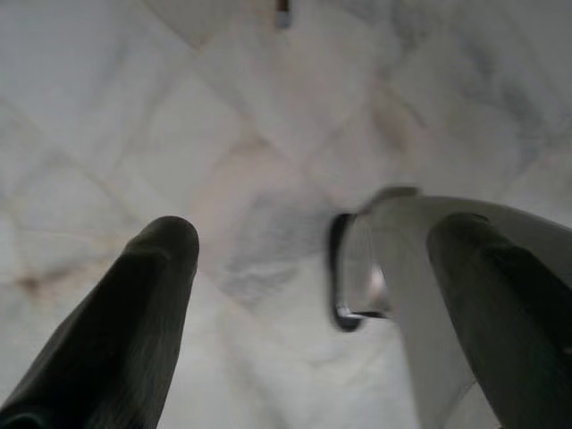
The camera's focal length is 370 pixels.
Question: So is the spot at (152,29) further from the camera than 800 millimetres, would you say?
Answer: no

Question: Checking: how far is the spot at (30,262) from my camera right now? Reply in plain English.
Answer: The distance between the lens and the spot at (30,262) is 620 millimetres.

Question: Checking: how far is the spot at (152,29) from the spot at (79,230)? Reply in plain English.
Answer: The 3D distance between the spot at (152,29) and the spot at (79,230) comes to 359 millimetres.

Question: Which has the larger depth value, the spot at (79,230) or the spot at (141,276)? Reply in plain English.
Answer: Between the spot at (79,230) and the spot at (141,276), the more distant from the lens is the spot at (79,230).

